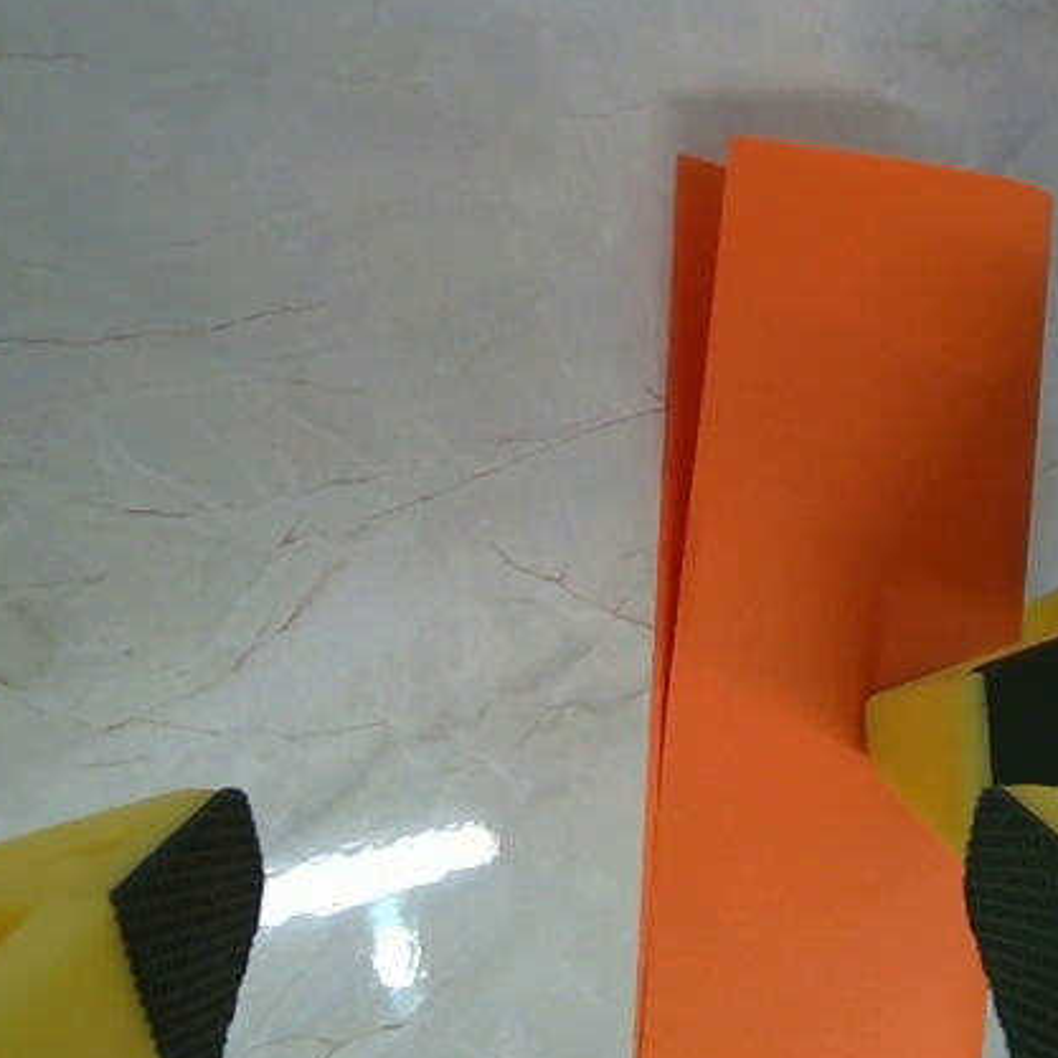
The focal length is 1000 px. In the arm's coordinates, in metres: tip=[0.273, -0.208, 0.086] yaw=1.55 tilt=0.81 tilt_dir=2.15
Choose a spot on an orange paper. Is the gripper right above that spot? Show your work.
Orange paper: pixel (851, 559)
Where the gripper would land: (298, 693)
Error right in the picture ≈ 0.107 m
Error up in the picture ≈ 0.011 m
Picture right, in the arm's axes = (cos(yaw), sin(yaw)) = (cos(1.55), sin(1.55)) = (0.021, 1.000)
Picture up, in the arm's axes = (-sin(yaw), cos(yaw)) = (-1.000, 0.021)
Move = error right × picture right + error up × picture up = 0.107 × (0.021, 1.000) + 0.011 × (-1.000, 0.021) = (-0.009, 0.107) m
Goal = tip + move = (0.273, -0.208) + (-0.009, 0.107) = (0.264, -0.101) m
Distance to move = √((-0.009)² + 0.107²) = 0.107 m
Lined up (within 0.02 m)? 0.107 ≥ 0.02, so no
